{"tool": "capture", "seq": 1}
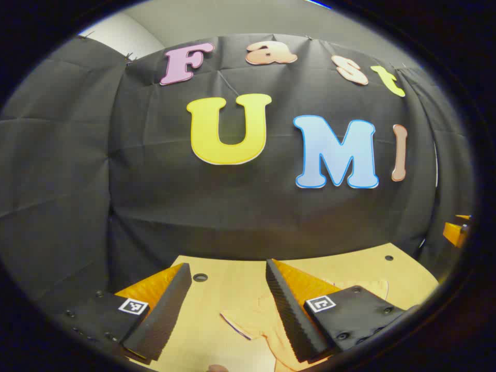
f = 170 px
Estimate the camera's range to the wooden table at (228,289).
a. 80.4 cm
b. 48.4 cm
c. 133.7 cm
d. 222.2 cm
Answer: b
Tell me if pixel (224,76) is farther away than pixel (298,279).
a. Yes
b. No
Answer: a
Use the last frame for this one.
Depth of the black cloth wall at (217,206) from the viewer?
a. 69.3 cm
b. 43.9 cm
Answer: a
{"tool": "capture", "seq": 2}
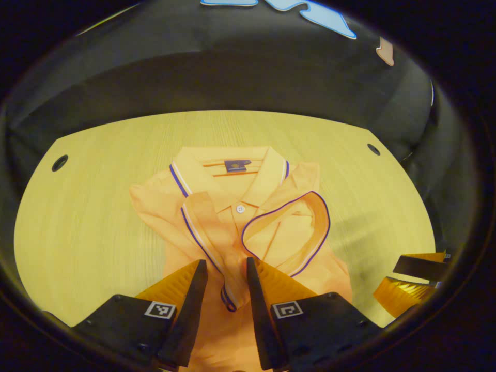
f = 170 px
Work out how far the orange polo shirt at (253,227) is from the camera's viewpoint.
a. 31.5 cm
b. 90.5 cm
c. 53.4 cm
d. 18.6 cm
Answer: d
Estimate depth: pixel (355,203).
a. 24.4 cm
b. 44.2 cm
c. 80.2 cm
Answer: a
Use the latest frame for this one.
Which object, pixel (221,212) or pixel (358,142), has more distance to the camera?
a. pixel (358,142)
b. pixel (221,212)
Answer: a
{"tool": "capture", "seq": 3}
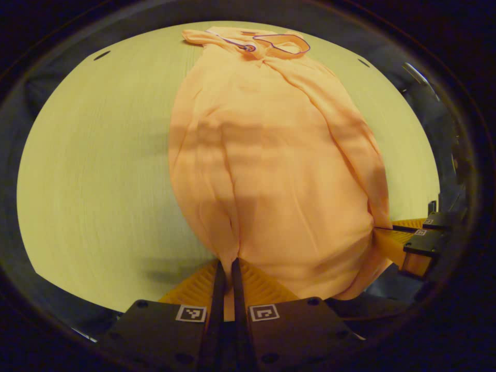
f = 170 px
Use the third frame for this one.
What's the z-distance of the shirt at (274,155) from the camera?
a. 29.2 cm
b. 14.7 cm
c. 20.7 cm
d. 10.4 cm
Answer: b
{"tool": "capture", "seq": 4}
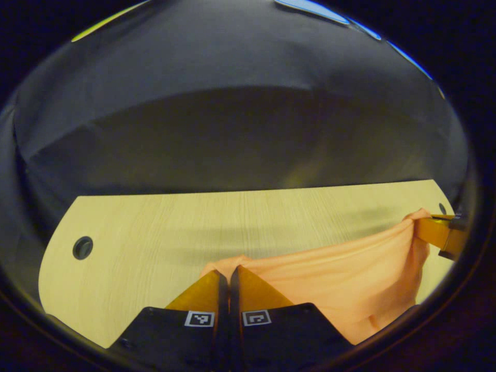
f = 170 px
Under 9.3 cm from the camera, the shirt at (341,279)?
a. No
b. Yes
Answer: a
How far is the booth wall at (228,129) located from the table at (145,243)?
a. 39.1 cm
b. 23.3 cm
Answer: b
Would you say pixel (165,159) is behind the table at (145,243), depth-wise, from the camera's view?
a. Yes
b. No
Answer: a
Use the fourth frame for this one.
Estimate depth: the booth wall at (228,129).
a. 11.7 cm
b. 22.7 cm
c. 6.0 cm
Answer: b
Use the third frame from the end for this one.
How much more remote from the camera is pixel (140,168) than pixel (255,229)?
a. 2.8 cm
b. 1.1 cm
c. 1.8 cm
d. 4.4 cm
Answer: d
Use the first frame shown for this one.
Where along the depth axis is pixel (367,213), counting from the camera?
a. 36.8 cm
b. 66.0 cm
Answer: b
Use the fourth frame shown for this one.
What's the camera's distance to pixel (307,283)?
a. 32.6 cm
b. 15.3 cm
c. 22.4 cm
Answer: b
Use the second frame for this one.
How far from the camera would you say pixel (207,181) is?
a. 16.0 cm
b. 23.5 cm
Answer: b
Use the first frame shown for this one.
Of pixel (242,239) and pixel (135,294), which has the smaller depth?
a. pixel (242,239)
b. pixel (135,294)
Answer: b
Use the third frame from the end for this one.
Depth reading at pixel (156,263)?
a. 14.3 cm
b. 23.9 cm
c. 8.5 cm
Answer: a
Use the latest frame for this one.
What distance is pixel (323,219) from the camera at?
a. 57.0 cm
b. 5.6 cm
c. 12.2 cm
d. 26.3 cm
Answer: d
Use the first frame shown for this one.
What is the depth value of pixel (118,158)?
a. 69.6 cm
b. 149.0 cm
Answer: a
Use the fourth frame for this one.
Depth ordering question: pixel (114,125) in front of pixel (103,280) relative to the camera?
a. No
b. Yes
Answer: a
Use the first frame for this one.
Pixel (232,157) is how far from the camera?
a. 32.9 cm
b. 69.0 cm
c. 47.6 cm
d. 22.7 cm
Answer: b
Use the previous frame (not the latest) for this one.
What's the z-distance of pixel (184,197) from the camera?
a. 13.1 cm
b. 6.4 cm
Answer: a
